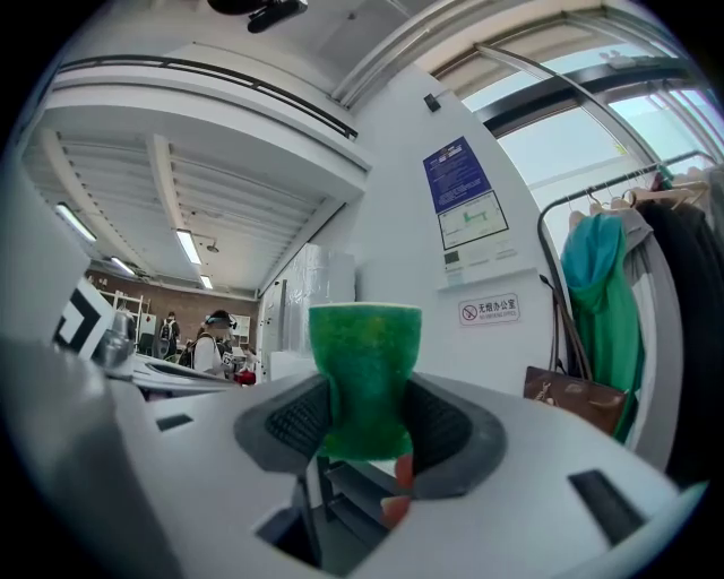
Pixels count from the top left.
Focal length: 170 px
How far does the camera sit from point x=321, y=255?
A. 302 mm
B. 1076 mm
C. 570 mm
B
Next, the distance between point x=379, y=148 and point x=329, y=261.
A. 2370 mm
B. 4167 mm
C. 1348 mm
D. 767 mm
C
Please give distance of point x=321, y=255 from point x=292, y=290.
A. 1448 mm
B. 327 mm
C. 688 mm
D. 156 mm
B
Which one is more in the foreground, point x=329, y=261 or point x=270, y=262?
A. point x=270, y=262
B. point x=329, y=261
B
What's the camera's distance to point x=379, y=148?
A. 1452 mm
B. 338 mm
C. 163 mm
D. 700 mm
A
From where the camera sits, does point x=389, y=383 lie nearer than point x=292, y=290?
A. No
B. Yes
B
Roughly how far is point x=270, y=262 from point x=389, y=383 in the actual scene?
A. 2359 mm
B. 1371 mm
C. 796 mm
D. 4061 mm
D
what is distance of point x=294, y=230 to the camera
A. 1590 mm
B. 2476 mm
B
